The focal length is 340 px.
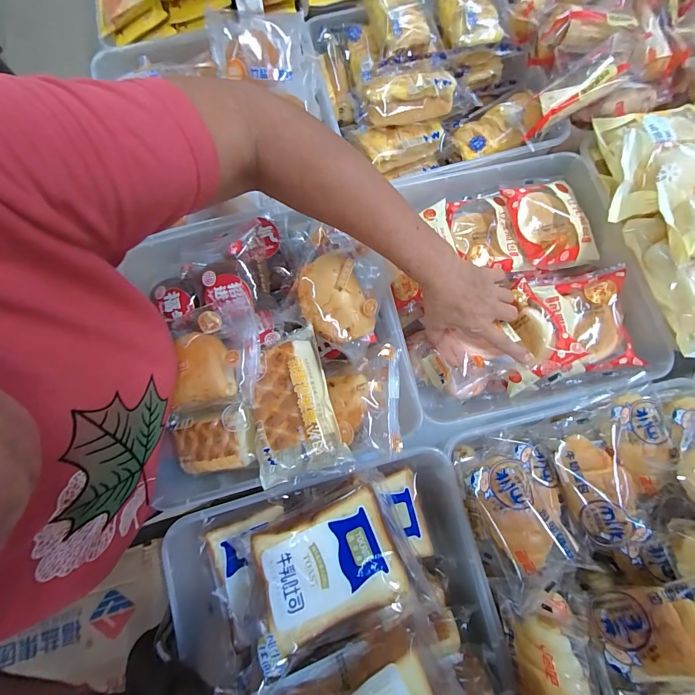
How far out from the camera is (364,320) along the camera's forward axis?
347 mm

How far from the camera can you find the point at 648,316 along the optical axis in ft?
1.186

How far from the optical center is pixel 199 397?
32.6cm

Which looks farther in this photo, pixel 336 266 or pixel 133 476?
pixel 336 266

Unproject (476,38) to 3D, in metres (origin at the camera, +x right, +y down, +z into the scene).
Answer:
(0.152, -0.362, 0.400)

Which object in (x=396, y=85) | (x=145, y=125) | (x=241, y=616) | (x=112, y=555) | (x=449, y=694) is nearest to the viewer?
(x=145, y=125)

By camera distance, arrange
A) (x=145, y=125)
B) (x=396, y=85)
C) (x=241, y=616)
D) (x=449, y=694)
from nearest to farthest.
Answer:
1. (x=145, y=125)
2. (x=449, y=694)
3. (x=241, y=616)
4. (x=396, y=85)

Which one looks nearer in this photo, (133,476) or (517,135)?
(133,476)

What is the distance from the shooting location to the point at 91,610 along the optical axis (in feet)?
1.144

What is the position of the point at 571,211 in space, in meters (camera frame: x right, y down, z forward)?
(0.260, -0.157, 0.394)

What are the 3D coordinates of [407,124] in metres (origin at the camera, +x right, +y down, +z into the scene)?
(0.074, -0.274, 0.418)

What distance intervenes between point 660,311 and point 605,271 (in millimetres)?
66

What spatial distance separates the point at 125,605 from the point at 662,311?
633 millimetres

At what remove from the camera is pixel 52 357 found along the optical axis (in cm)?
19.8

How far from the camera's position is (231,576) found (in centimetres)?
31.1

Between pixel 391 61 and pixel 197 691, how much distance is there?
61.8cm

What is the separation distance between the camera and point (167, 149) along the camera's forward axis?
7.60 inches

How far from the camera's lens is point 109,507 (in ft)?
0.821

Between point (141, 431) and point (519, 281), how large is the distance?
42.3 cm

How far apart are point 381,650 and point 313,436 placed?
0.154m

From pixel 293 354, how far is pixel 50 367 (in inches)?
6.80

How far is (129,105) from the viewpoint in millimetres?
182

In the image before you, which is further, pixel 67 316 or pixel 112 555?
pixel 112 555
